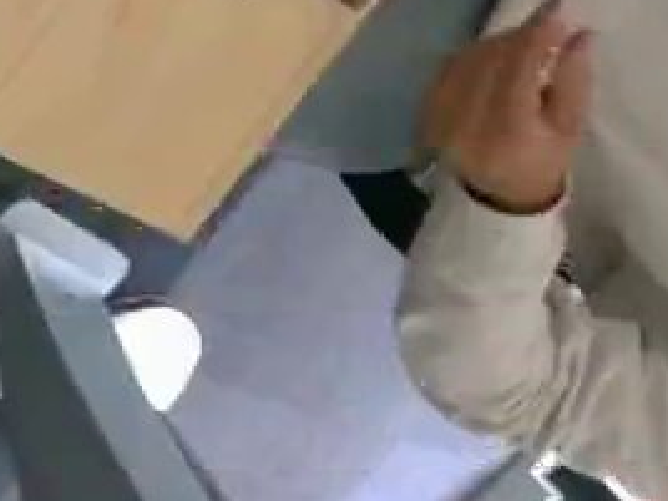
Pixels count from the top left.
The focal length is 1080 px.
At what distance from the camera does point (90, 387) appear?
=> 56.0 in
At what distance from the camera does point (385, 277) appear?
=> 93.7 in
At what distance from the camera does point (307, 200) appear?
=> 80.5 in
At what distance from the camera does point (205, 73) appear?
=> 23.1 in
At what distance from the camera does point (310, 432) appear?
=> 103.3 in
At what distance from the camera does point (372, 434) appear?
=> 111.7 in
